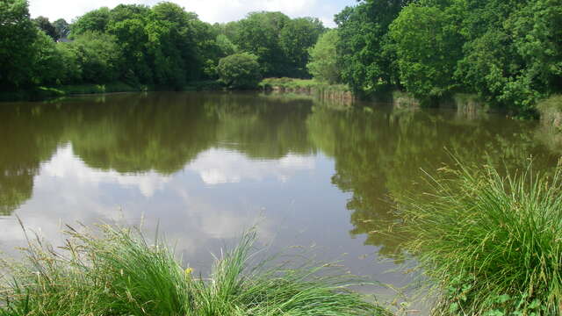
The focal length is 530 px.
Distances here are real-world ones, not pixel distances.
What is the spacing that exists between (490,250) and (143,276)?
2.11m

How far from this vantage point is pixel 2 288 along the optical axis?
2.97 metres

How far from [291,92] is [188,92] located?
12.2m

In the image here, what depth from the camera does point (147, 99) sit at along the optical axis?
134 feet

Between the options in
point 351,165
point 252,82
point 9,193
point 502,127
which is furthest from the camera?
point 252,82

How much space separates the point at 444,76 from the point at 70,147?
23.4 metres

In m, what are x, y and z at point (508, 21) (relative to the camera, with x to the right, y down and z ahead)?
(10.35, -6.20, 24.23)

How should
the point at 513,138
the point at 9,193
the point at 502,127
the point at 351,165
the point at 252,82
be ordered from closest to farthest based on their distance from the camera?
the point at 9,193 → the point at 351,165 → the point at 513,138 → the point at 502,127 → the point at 252,82

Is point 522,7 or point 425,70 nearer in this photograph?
point 522,7

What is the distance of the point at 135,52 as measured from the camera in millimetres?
55531

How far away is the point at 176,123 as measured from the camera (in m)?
22.5

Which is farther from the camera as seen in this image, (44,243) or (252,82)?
(252,82)

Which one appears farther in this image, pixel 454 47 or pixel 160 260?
pixel 454 47

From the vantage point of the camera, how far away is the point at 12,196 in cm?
895

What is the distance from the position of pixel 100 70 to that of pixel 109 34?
26.4 ft

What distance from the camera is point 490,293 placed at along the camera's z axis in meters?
3.26

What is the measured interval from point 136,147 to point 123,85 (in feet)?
126

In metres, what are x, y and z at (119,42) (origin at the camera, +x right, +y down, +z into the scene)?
(-16.49, -11.82, 54.59)

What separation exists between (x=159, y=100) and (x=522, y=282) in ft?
127

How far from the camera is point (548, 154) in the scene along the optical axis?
1411 cm

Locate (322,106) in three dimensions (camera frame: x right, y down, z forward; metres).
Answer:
(2.87, -3.53, 36.69)

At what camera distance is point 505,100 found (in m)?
25.9

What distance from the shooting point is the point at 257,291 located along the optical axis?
327 centimetres
